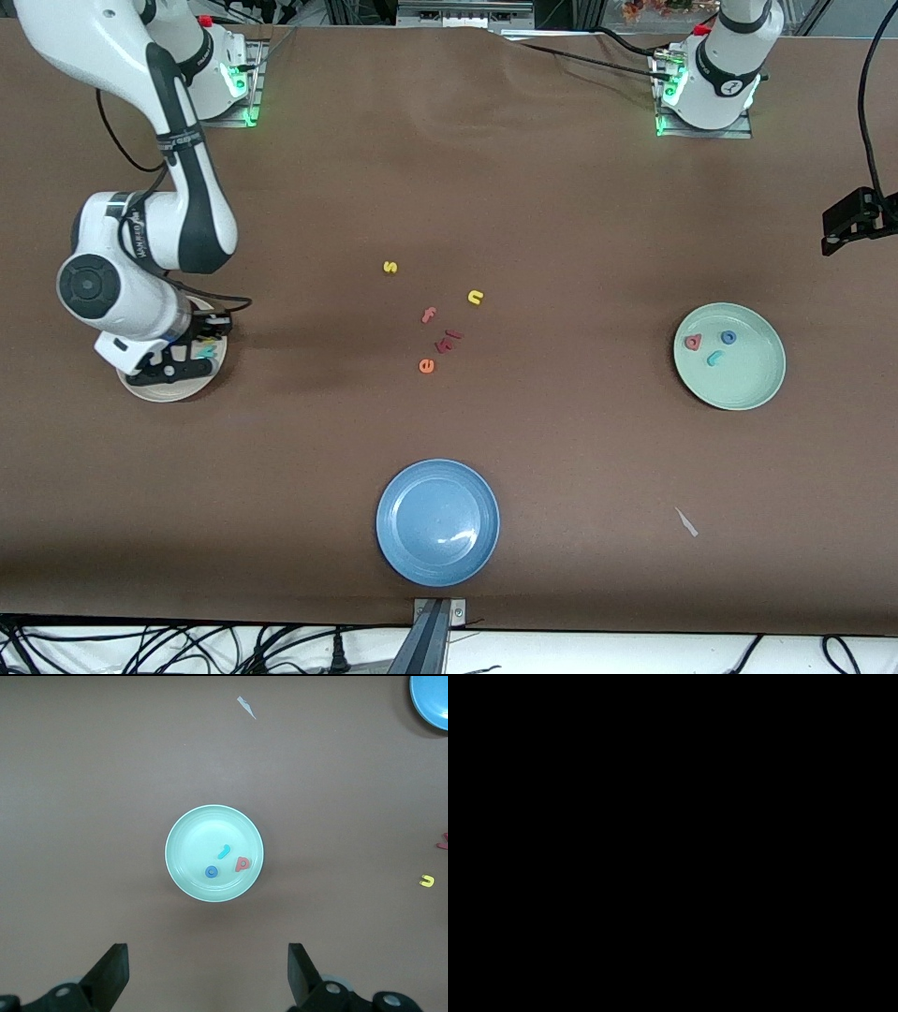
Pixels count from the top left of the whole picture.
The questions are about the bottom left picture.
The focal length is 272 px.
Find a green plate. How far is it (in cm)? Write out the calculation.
Pixel: (214, 853)
Edges: (165, 853), (263, 853)
Size in the image = 263 − 165 = 98 px
True size ≈ 19.6 cm
Distance = focal length × true size ÷ size in the image = 272 × 19.6 ÷ 98 = 54.4 cm
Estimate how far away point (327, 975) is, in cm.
59.4
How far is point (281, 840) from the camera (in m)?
0.567
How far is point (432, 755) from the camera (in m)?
0.549
